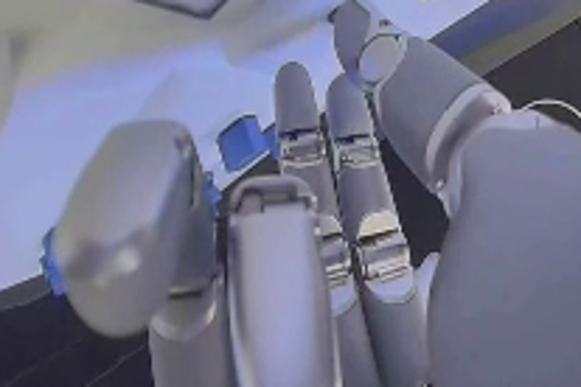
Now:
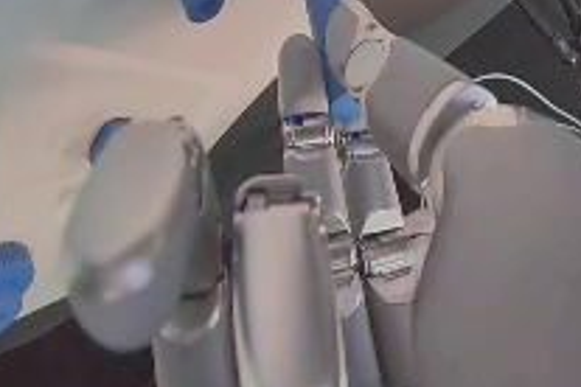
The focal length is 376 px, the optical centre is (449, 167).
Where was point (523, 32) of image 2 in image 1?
[579, 52]
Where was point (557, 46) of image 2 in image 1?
out of view
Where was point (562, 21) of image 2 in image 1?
out of view
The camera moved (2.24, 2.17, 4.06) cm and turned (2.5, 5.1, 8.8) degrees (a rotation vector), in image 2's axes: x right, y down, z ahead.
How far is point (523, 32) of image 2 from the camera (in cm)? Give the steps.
Same point in image 1: (579, 52)
Lens distortion: too large to triangulate
Estimated depth ≈ 66.1 cm
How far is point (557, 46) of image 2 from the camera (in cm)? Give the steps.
Same point in image 1: out of view, so can't triangulate
Estimated depth ≈ 65.7 cm
